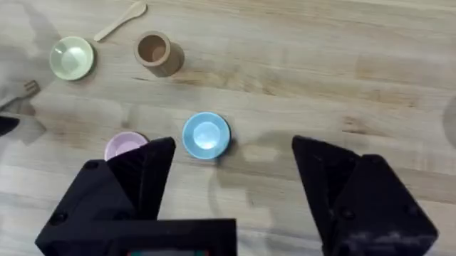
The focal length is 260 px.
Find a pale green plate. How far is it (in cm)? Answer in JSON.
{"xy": [72, 57], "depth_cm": 46.1}
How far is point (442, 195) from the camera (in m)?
0.41
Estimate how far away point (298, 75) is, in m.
0.44
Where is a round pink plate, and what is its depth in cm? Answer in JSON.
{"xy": [127, 141], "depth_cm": 43.8}
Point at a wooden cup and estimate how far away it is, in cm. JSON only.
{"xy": [159, 54], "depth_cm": 43.1}
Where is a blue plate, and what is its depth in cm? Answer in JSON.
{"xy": [206, 135], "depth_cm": 43.2}
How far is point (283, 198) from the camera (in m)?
0.42
